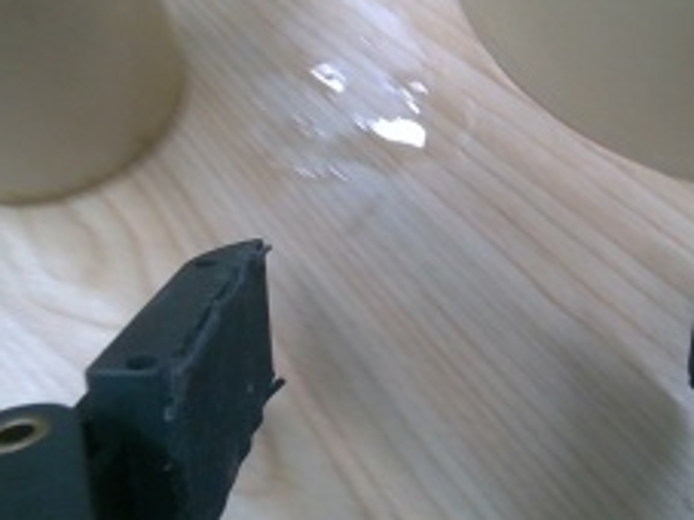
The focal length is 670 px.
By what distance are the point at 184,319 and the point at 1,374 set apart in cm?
6.2

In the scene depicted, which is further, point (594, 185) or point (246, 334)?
point (594, 185)

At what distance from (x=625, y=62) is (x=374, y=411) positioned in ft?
0.24

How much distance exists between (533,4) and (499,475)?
83mm

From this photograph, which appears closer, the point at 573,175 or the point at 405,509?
the point at 405,509

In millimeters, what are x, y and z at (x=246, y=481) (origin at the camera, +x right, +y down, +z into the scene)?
(-15, 35, 108)

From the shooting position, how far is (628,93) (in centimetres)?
11.4

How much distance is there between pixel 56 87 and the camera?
0.369 ft

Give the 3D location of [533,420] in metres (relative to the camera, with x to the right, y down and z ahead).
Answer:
(0.031, 0.026, 0.107)

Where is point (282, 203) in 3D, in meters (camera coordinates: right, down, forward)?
(-0.012, -0.011, 0.129)

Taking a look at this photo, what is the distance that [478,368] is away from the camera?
11.2 centimetres

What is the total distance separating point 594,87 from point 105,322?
0.10 metres

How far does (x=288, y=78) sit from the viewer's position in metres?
0.14

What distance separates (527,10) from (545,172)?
31 millimetres

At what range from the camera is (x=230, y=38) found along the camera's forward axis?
0.488 ft

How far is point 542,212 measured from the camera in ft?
0.41

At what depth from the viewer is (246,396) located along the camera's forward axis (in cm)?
8.3

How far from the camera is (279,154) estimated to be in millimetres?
134

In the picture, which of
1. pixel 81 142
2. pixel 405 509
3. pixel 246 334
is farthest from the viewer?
pixel 81 142

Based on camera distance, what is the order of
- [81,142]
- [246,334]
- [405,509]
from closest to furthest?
[246,334] < [405,509] < [81,142]

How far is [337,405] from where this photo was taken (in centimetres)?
11.2
